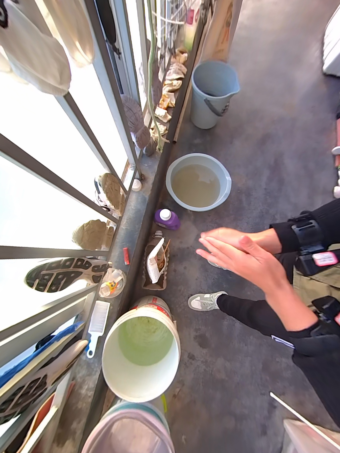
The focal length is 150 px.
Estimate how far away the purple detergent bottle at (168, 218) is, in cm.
91.0
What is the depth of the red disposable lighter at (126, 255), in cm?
71.2
